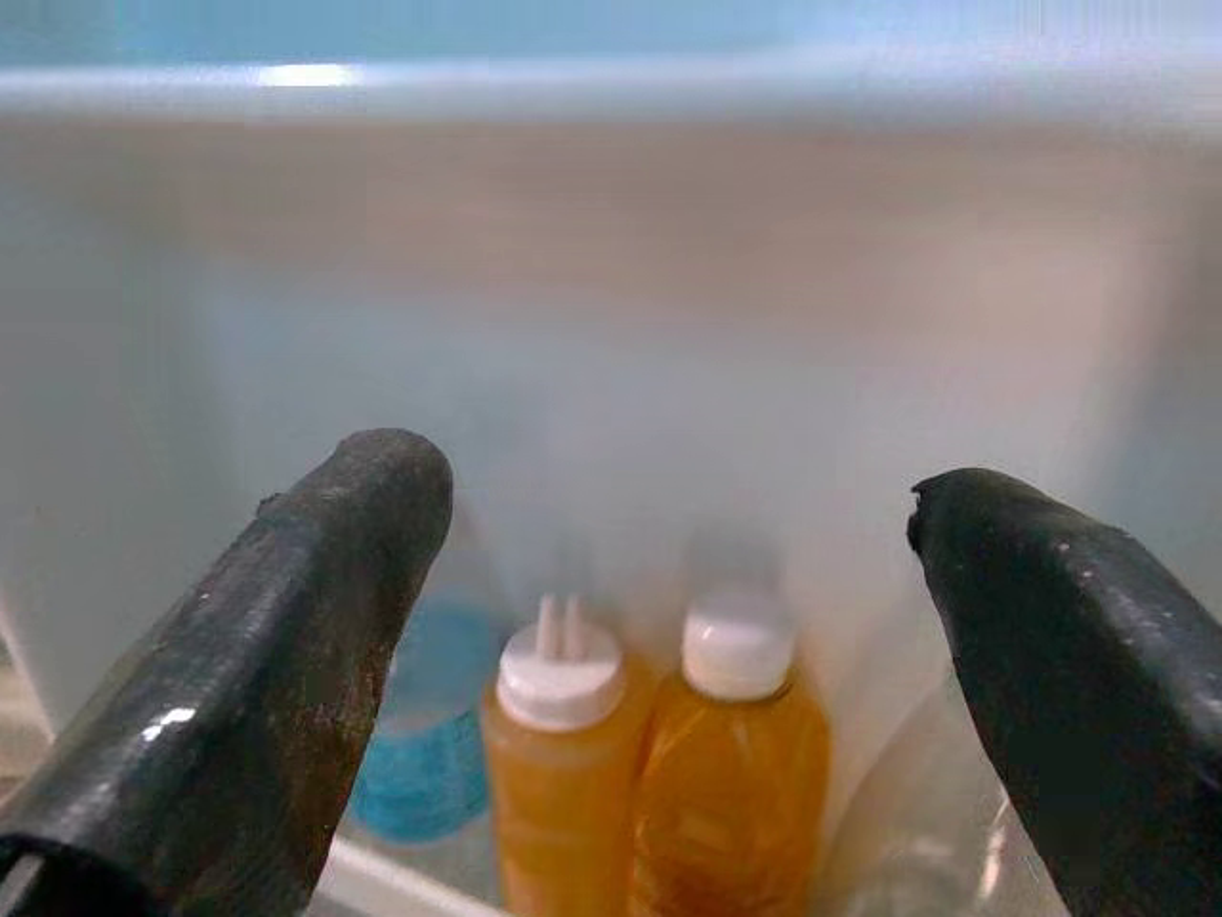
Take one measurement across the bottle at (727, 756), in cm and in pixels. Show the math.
Real span ≈ 5.1 cm
Edge pixels: (649, 748), (828, 768)
Span in pixels = sqrt((828 - 649)^2 + (768 - 748)^2) = 180 px
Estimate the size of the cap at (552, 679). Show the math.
Real span ≈ 3.7 cm
Edge pixels: (513, 719), (602, 630)
Span in pixels = sqrt((602 - 513)^2 + (719 - 630)^2) = 126 px
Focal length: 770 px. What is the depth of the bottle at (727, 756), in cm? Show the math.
Distance from the camera = focal length * real span / span in pixels = 770 * 5.1 / 180 = 21.8 cm
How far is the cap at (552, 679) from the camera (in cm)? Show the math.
Distance from the camera = focal length * real span / span in pixels = 770 * 3.7 / 126 = 22.6 cm
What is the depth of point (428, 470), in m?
0.10
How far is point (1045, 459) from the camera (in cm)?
16.4
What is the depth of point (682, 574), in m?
0.22
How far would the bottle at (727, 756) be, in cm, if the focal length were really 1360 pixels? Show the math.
Distance from the camera = focal length * real span / span in pixels = 1360 * 5.1 / 180 = 38.5 cm
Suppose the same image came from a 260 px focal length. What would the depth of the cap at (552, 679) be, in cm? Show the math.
Distance from the camera = focal length * real span / span in pixels = 260 * 3.7 / 126 = 7.6 cm
